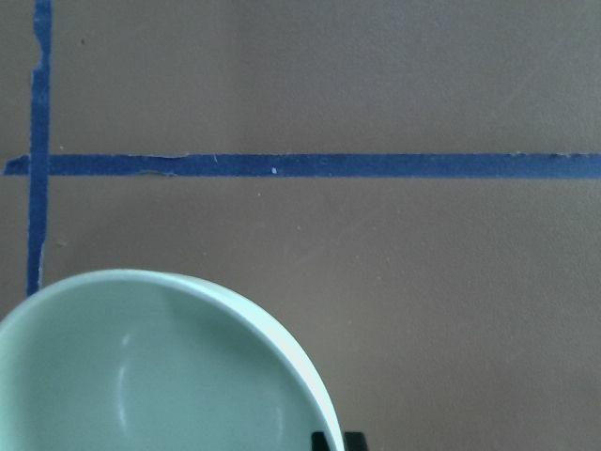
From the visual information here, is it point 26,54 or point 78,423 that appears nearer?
point 78,423

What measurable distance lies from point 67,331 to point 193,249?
61mm

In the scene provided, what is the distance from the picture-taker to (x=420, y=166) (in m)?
0.18

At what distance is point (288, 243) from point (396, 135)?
0.215 feet

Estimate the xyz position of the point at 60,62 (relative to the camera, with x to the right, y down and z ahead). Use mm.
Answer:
(-114, -76, 204)

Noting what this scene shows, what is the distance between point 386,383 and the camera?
0.18 m

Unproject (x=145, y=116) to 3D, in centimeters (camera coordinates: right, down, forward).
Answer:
(-7.2, -4.9, 19.9)

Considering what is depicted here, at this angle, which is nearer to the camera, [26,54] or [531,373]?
[531,373]

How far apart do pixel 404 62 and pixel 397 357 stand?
0.12 m

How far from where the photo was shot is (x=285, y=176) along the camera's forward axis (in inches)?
7.51

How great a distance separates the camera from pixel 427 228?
7.21 inches

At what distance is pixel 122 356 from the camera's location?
187 millimetres

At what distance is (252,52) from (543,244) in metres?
0.15

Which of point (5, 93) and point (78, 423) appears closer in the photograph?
point (78, 423)

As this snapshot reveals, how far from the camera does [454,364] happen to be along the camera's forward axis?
0.597 ft

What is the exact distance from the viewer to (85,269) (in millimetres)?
203

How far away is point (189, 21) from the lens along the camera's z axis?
19.6 centimetres

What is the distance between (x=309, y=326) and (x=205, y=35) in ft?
0.45

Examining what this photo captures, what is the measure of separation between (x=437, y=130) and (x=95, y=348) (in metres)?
0.17

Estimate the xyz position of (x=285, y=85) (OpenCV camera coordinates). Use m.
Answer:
(-0.007, -0.061, 0.191)

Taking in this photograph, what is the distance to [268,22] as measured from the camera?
192 mm
